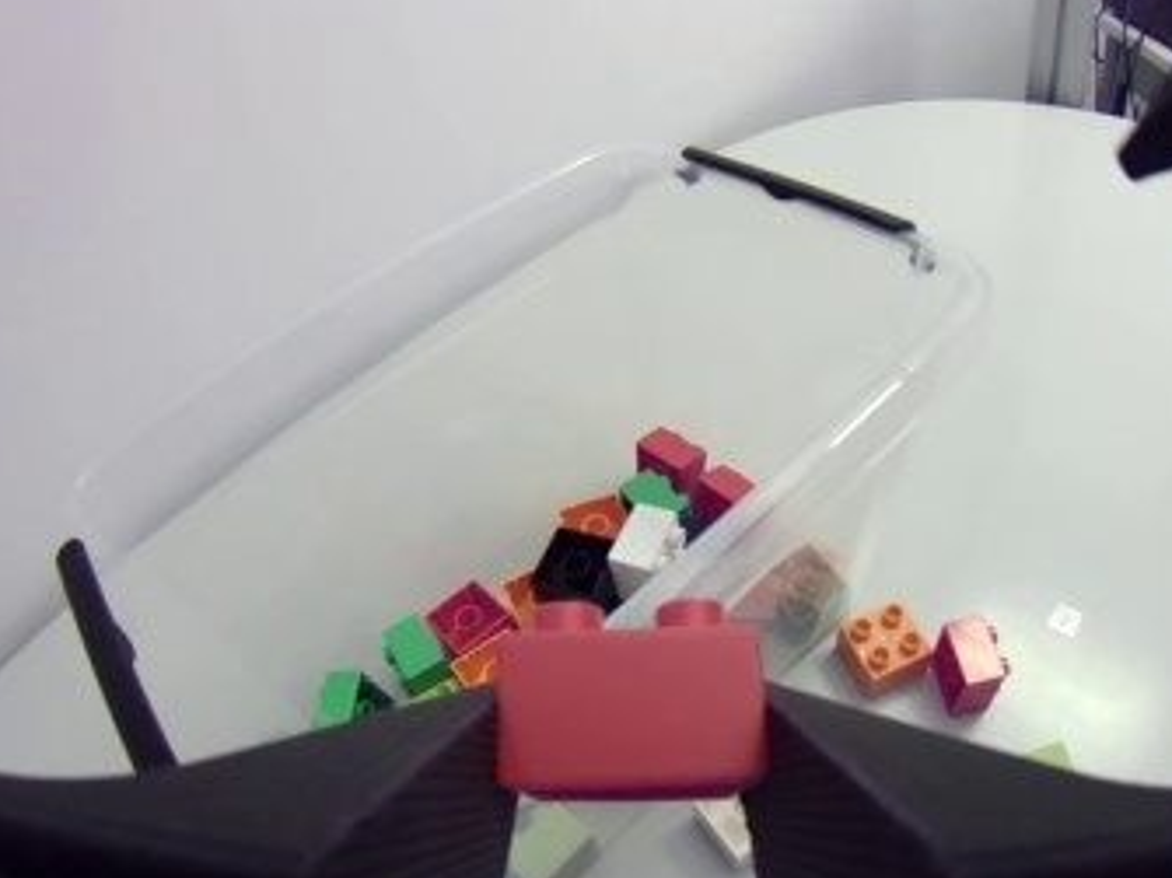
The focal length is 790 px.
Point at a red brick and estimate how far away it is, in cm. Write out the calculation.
Pixel: (631, 701)
Edge pixels: (495, 699), (764, 699)
Span in pixels = 764 - 495 = 269 px
Physical span: about 3.1 cm
Distance from the camera = focal length * physical span / span in pixels = 790 * 3.1 / 269 = 9.1 cm
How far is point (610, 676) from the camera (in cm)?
8.9
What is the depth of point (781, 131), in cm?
72.8
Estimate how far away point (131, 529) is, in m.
0.239
